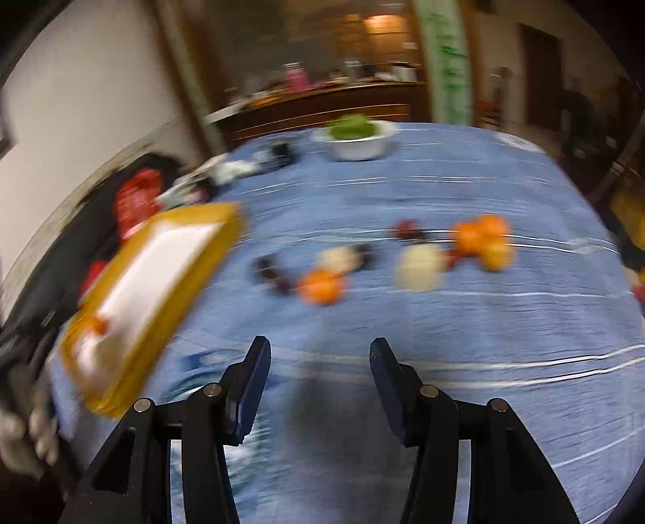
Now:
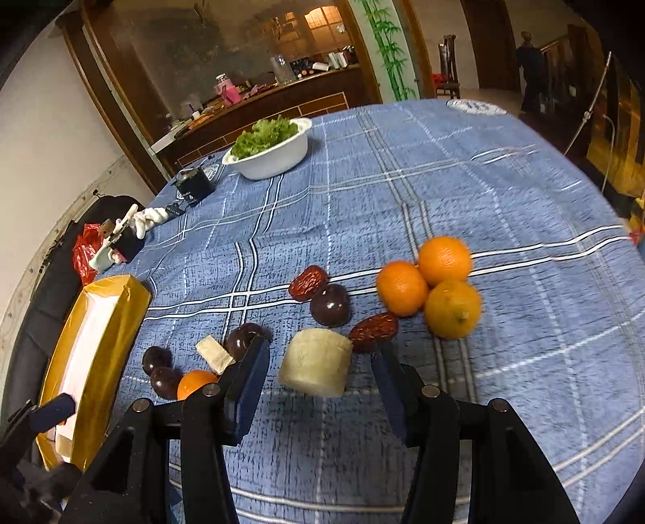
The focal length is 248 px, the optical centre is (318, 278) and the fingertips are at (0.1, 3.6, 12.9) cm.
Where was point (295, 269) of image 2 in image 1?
[392, 222]
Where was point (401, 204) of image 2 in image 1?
[467, 197]
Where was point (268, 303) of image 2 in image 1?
[374, 238]
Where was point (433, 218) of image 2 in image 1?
[488, 210]
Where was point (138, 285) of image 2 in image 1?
[238, 214]
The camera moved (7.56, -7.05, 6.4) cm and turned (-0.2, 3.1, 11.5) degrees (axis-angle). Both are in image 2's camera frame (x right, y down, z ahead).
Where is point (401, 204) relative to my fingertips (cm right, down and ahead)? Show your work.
In image 1: (467, 197)
Lens distortion: too large to triangulate
Depth ≈ 20.0 cm
Right of the camera ≈ 7.2 cm
Down from the camera ≈ -6.4 cm
Offset = (right, down, depth) - fingertips = (7.2, -6.4, 20.0) - (0.1, 3.6, 12.9) = (7.1, -10.0, 7.1) cm
Between the fingers? no
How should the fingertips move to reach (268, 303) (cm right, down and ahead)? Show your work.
In image 1: (374, 238)
Lens distortion: small
With the camera's turn undone = (374, 238) rotated by (0.2, -3.1, -11.5) degrees = (351, 229)
Shift in x = 351 - 268 = 83 px
Pixels from centre = 351 - 318 = 33 px
Depth = (focal length × move right - pixels from centre × move ahead) / shift = (248 × 7.56 - 33 × 6.4) / 83 = (1874.88 - 211.2) / 83 = 1663.68 / 83 = 20.0 cm
Right of the camera = (x - centre x) × depth / focal length = (268 - 318) × 20.0 / 248 = -4.0 cm
Down from the camera = (y - centre y) × depth / focal length = (303 - 278) × 20.0 / 248 = 2.0 cm
Offset = (right, down, depth) - fingertips = (-4.0, 2.0, 20.0) - (0.1, 3.6, 12.9) = (-4.1, -1.6, 7.1) cm
Between the fingers? no
